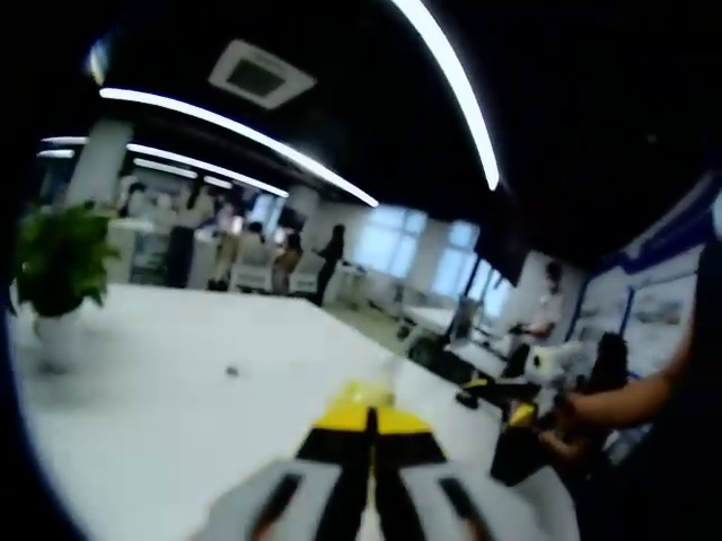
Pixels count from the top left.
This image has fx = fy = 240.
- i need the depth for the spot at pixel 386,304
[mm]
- ~4725 millimeters.
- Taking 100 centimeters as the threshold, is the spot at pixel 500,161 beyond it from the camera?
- Yes.
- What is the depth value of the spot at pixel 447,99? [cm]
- ~179.4 centimeters.
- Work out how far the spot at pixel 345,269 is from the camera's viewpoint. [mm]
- ~4355 millimeters.
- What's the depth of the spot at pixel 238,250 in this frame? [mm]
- ~2350 millimeters.
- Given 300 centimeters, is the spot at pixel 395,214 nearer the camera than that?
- No.
